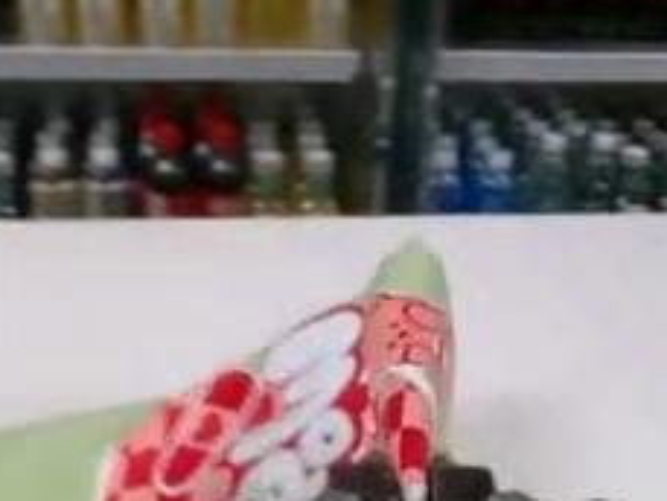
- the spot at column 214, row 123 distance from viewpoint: 1.33 m
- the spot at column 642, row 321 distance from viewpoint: 0.50 m
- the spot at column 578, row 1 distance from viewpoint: 1.34 m
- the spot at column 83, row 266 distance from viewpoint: 0.52 m
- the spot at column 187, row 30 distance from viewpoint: 1.25 m
